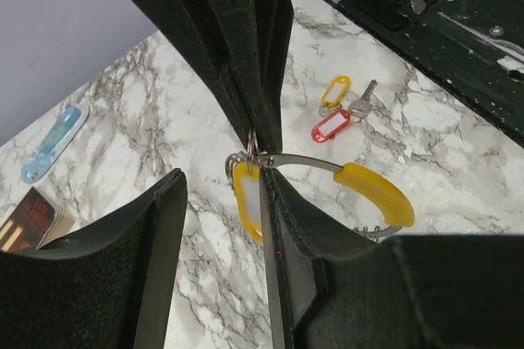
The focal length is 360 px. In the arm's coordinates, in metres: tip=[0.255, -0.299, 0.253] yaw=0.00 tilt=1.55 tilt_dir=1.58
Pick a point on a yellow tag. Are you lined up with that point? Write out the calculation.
Yellow tag: pixel (246, 178)
Where the gripper would land, going straight down: (350, 301)
Offset right in the image ≈ 0.001 m
Offset up in the image ≈ 0.010 m
Image right, in the arm's axes = (cos(yaw), sin(yaw)) = (cos(0.00), sin(0.00)) = (1.000, 0.000)
Image up, in the arm's axes = (-sin(yaw), cos(yaw)) = (0.000, 1.000)
Move = offset right * image right + offset up * image up = 0.001 * (1.000, 0.000) + 0.010 * (0.000, 1.000) = (0.001, 0.010) m
New position = tip + move = (0.255, -0.299) + (0.001, 0.010) = (0.256, -0.289) m
Length of the move = sqrt(0.001^2 + 0.010^2) = 0.010 m
Lined up (within 0.02 m)? 0.010 < 0.02, so yes
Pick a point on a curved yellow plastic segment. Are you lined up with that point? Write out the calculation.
Curved yellow plastic segment: pixel (354, 175)
Where the gripper would land, going straight down: (350, 301)
Offset right in the image ≈ 0.046 m
Offset up in the image ≈ 0.015 m
Image right, in the arm's axes = (cos(yaw), sin(yaw)) = (cos(0.00), sin(0.00)) = (1.000, 0.000)
Image up, in the arm's axes = (-sin(yaw), cos(yaw)) = (0.000, 1.000)
Move = offset right * image right + offset up * image up = 0.046 * (1.000, 0.000) + 0.015 * (0.000, 1.000) = (0.046, 0.015) m
New position = tip + move = (0.255, -0.299) + (0.046, 0.015) = (0.301, -0.284) m
Length of the move = sqrt(0.046^2 + 0.015^2) = 0.048 m
Lined up (within 0.02 m)? 0.048 >= 0.02, so no
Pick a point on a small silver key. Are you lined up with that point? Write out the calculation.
Small silver key: pixel (360, 108)
Where the gripper would land, going straight down: (350, 301)
Offset right in the image ≈ 0.052 m
Offset up in the image ≈ 0.194 m
Image right, in the arm's axes = (cos(yaw), sin(yaw)) = (cos(0.00), sin(0.00)) = (1.000, 0.000)
Image up, in the arm's axes = (-sin(yaw), cos(yaw)) = (0.000, 1.000)
Move = offset right * image right + offset up * image up = 0.052 * (1.000, 0.000) + 0.194 * (0.000, 1.000) = (0.052, 0.194) m
New position = tip + move = (0.255, -0.299) + (0.052, 0.194) = (0.307, -0.105) m
Length of the move = sqrt(0.052^2 + 0.194^2) = 0.201 m
Lined up (within 0.02 m)? 0.201 >= 0.02, so no
